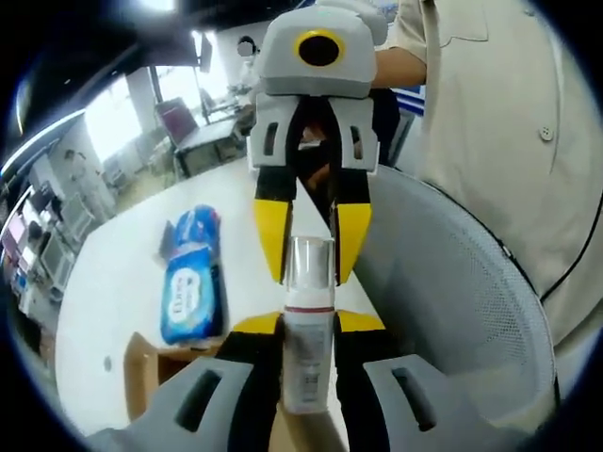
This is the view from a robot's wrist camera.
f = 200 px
- the spot at x=331, y=97 depth from viewpoint: 120 mm
- the spot at x=385, y=248 depth from viewpoint: 302 mm
- the spot at x=298, y=206 observed depth: 465 mm
- point-to-point distance the spot at x=365, y=148–the spot at x=433, y=293: 237 mm
